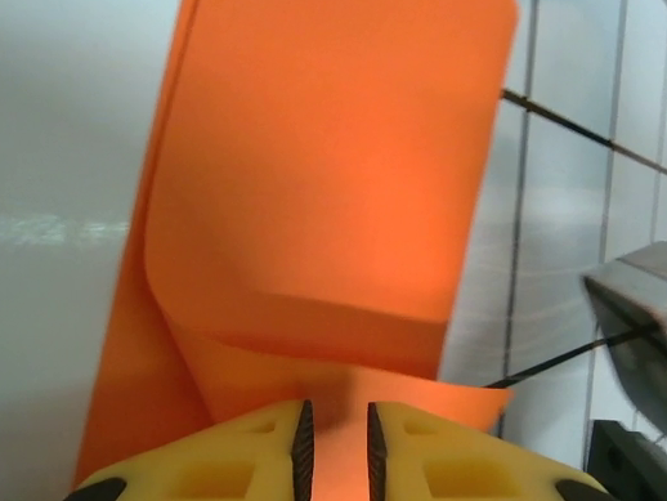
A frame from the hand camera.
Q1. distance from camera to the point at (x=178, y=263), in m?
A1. ~0.087 metres.

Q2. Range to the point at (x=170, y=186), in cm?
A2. ~8.5 centimetres.

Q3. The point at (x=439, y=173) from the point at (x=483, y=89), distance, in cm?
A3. ~3.2 centimetres.

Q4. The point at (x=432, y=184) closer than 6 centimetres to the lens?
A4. No.

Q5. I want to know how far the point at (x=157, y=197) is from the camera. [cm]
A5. ~8.4 centimetres.

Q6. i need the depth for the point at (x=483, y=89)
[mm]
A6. ~145 millimetres.

